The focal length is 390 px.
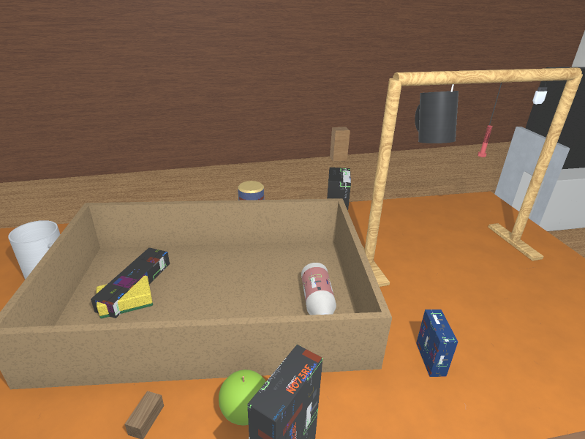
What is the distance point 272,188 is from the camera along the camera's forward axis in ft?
9.211

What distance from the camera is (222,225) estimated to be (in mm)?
951

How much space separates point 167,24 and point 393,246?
2.326 m

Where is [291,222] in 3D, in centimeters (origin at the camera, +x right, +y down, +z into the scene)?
(-0.3, 0.6, 96.3)

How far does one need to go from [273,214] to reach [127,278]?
1.150 ft

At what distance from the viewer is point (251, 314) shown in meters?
0.775

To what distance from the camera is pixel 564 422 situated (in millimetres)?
599

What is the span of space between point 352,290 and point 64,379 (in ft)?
1.749

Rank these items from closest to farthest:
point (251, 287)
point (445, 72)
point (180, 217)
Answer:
point (445, 72) → point (251, 287) → point (180, 217)

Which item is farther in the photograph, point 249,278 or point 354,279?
point 249,278

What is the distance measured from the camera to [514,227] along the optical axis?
1003 millimetres

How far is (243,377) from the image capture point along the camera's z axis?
56.0 centimetres

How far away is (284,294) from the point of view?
82.7 cm

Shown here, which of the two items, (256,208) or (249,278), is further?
(256,208)

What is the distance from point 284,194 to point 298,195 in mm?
96

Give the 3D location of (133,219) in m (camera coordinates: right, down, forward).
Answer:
(-0.372, 0.001, 0.923)

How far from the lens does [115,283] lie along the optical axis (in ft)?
2.588
